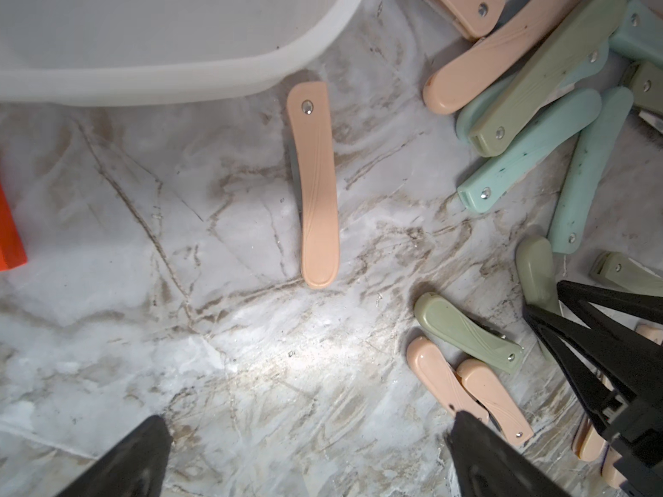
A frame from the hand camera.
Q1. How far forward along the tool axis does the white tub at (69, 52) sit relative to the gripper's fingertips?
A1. 87 millimeters

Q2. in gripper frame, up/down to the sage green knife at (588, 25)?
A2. 124 millimeters up

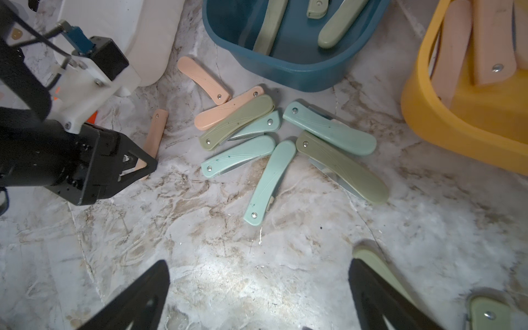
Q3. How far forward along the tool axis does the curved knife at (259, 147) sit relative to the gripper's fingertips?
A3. 134 millimeters

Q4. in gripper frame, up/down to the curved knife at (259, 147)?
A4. 10 millimeters up

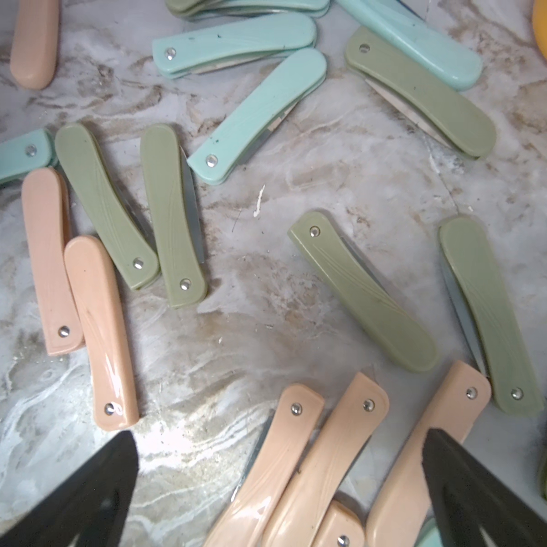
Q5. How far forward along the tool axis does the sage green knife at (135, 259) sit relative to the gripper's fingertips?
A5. 92 millimeters

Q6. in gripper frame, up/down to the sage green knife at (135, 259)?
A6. 18 millimeters up

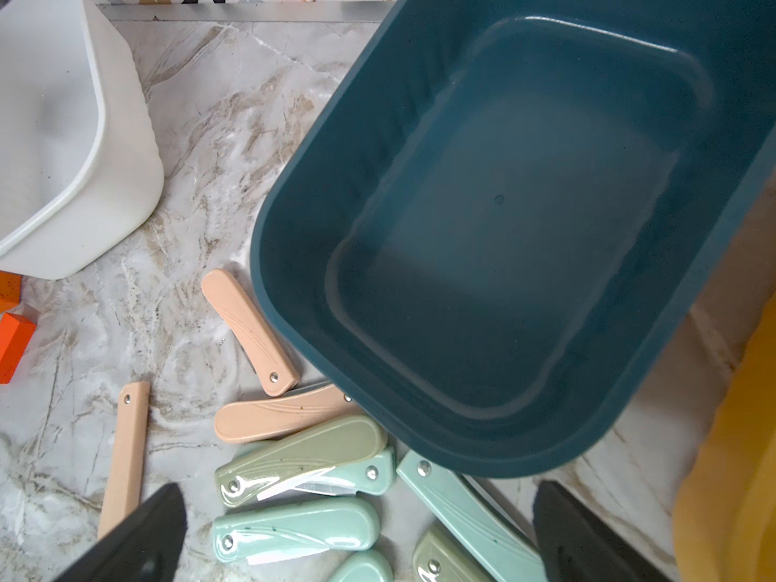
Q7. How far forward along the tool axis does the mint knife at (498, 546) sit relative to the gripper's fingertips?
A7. 35 millimeters

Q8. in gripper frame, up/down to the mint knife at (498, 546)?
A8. 76 millimeters down

